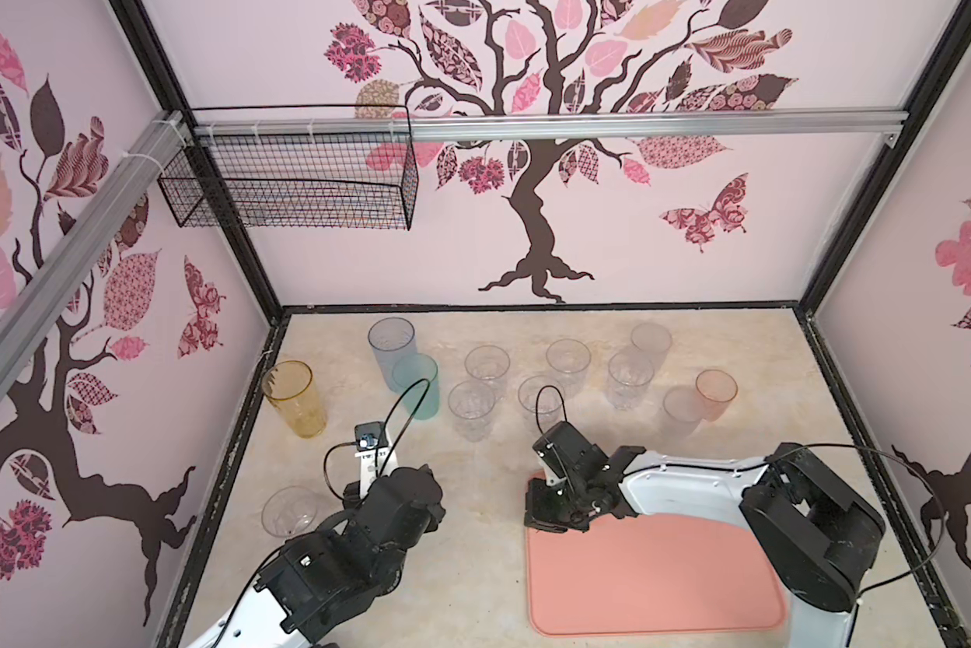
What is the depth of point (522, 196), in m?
1.077
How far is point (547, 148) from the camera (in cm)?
99.8
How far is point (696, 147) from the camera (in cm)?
100.6
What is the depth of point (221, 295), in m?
1.065
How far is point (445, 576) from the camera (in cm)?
87.9
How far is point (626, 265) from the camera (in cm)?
122.0
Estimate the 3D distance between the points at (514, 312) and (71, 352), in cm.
76.8
